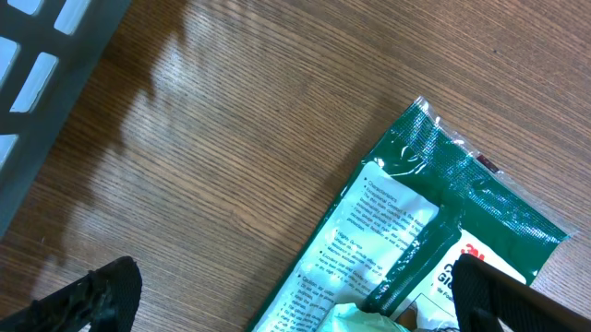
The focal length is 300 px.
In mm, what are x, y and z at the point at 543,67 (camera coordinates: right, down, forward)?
(158, -63, 189)

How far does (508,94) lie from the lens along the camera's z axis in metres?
0.19

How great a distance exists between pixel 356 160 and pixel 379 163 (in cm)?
1.4

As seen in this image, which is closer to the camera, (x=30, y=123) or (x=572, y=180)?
(x=30, y=123)

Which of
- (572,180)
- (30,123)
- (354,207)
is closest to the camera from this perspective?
(30,123)

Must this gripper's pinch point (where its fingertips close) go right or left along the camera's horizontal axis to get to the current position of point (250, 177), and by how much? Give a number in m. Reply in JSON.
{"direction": "left", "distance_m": 0.026}

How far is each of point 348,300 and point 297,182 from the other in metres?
0.08

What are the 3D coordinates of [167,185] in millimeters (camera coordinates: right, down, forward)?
(-76, 11, 176)

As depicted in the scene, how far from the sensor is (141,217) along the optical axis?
0.18 meters

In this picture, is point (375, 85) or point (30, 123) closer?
point (30, 123)

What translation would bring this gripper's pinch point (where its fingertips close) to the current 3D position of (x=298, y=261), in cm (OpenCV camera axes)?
(0.2, 2.0, 7.6)

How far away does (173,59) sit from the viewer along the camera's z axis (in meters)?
0.17

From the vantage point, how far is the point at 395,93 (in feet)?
0.60

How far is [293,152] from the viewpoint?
0.593 ft

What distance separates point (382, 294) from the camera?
0.18m

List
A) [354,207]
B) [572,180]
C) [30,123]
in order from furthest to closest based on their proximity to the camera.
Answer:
[572,180] > [354,207] > [30,123]

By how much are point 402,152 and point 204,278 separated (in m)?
0.14

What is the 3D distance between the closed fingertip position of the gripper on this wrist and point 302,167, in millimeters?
93

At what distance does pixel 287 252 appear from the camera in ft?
0.61

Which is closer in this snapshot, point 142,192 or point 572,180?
point 142,192

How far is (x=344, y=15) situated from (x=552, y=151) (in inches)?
6.37

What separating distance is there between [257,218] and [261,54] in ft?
0.32

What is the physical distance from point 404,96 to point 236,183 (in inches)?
4.53

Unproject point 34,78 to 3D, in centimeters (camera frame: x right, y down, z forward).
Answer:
(-10.1, -3.4, 11.4)

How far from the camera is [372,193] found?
17.5cm

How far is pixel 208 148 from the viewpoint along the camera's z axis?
0.18 meters

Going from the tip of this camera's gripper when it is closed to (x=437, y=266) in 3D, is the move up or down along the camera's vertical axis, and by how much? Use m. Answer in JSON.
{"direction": "down", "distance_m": 0.026}
